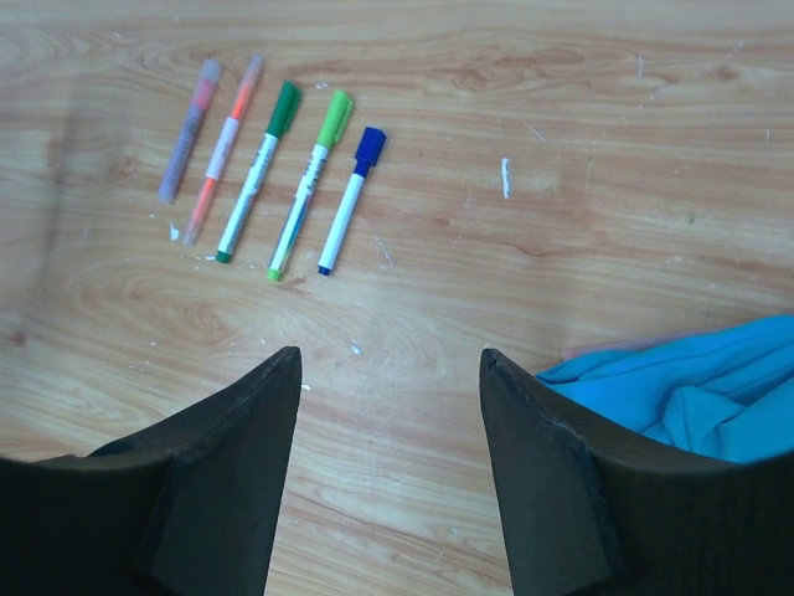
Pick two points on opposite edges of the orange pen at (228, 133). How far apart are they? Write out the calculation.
True span ≈ 15.6 cm
Edge pixels: (187, 244), (258, 55)
Span in the image = √((258 − 187)² + (244 − 55)²) = 202 px
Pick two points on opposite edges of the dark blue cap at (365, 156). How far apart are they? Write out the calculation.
True span ≈ 3.2 cm
Edge pixels: (359, 174), (377, 129)
Span in the image = √((377 − 359)² + (174 − 129)²) = 48 px
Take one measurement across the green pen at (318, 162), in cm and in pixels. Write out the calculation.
True span ≈ 13.9 cm
Edge pixels: (273, 280), (345, 95)
Span in the image = √((345 − 273)² + (280 − 95)²) = 199 px
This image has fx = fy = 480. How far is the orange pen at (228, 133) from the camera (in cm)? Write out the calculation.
Distance = focal length × true span ÷ span in the image = 480 × 15.6 ÷ 202 = 37.1 cm
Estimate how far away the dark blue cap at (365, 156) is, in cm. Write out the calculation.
Distance = focal length × true span ÷ span in the image = 480 × 3.2 ÷ 48 = 32.0 cm
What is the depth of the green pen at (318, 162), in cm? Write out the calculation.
Distance = focal length × true span ÷ span in the image = 480 × 13.9 ÷ 199 = 33.5 cm
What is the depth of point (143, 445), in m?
0.08
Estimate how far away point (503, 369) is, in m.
0.12
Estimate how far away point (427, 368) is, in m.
0.30
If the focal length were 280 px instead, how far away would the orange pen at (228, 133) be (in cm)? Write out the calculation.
Distance = focal length × true span ÷ span in the image = 280 × 15.6 ÷ 202 = 21.6 cm
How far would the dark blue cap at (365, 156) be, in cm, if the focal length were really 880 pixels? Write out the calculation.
Distance = focal length × true span ÷ span in the image = 880 × 3.2 ÷ 48 = 58.7 cm
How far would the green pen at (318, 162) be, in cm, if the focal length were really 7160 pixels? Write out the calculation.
Distance = focal length × true span ÷ span in the image = 7160 × 13.9 ÷ 199 = 500.1 cm
